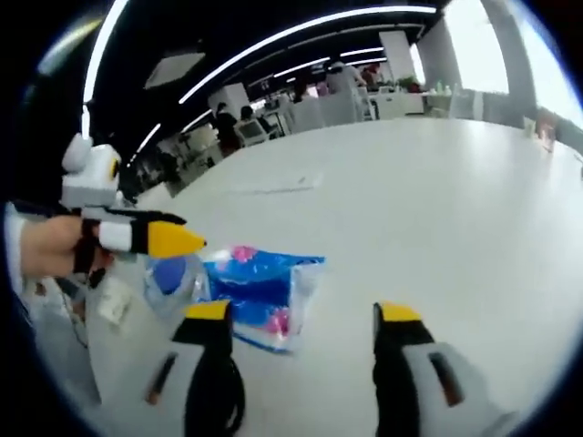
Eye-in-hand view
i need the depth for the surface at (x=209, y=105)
It's 449.6 cm away.

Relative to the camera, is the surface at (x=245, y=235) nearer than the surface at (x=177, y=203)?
yes

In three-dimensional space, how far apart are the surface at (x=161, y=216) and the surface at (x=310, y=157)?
It's about 41.2 cm.

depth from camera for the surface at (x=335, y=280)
Approximately 18.1 cm.

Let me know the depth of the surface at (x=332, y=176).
Maybe 37.1 cm.

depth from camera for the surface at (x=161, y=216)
Roughly 17.8 cm.

